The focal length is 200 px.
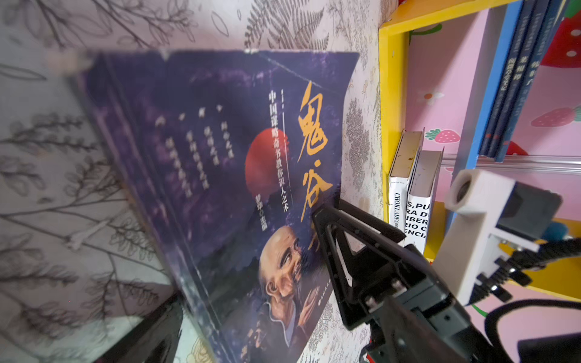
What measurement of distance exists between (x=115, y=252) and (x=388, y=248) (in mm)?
147

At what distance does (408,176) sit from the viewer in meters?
0.411

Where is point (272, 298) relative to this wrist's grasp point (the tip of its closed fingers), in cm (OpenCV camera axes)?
(-0.6, 2.1, 5.1)

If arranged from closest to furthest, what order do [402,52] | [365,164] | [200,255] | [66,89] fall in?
1. [66,89]
2. [200,255]
3. [365,164]
4. [402,52]

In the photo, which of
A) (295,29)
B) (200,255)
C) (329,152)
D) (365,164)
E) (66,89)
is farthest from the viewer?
(365,164)

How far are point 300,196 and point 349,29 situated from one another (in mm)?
187

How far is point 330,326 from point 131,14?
0.343 m

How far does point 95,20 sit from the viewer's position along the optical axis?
64mm

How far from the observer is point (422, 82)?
52.9 cm

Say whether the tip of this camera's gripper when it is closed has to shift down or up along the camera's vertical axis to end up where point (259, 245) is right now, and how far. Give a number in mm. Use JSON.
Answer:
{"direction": "up", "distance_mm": 20}

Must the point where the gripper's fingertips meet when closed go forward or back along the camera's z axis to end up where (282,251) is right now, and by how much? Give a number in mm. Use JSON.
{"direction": "forward", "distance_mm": 47}

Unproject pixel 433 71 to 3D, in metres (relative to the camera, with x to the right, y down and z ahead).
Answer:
(0.371, -0.273, 0.497)

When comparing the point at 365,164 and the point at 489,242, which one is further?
the point at 365,164

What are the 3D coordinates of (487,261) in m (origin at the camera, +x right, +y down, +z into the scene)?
(0.155, 0.049, 0.153)

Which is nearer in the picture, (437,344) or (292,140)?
(437,344)

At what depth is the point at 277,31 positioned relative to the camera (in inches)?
5.08

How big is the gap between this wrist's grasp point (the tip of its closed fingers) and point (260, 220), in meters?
0.046

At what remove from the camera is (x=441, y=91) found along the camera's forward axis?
1.747 feet

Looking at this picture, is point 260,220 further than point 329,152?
No

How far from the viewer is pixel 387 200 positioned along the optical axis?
475 mm

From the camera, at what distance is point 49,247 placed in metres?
0.062

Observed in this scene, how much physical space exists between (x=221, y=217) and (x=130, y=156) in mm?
44

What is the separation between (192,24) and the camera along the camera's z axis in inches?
3.43

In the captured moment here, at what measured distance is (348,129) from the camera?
9.76 inches

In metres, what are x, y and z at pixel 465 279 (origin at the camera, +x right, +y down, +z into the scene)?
(0.134, 0.060, 0.148)

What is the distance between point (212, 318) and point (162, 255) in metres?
0.044

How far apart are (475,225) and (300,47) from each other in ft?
0.573
